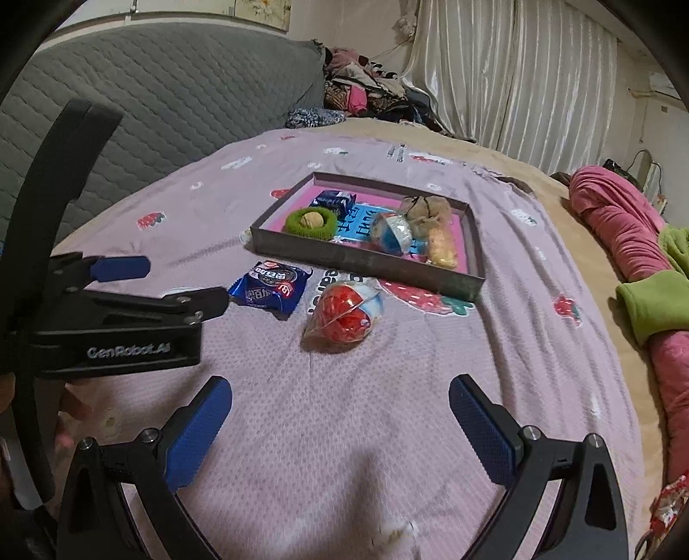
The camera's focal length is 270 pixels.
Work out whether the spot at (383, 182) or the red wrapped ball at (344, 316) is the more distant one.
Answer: the spot at (383, 182)
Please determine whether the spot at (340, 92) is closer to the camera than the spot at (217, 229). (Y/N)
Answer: N
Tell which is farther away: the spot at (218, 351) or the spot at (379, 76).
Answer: the spot at (379, 76)
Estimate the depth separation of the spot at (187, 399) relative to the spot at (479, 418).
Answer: 9.3cm
